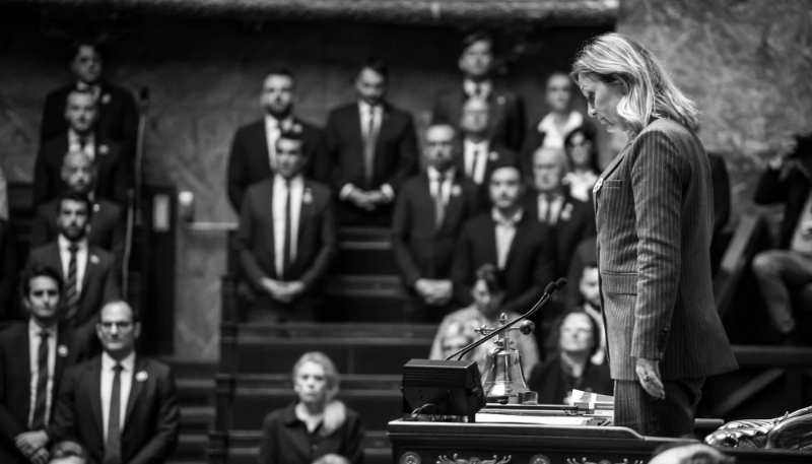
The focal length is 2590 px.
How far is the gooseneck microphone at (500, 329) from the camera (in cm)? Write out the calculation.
Edge pixels: (456, 360), (566, 280)
Real span across the view ≈ 36.2 cm
Apparent span = √((566 − 456)² + (360 − 280)²) = 136 px
Distance = focal length × real span / apparent span = 2590 × 36.2 / 136 = 689.4 cm
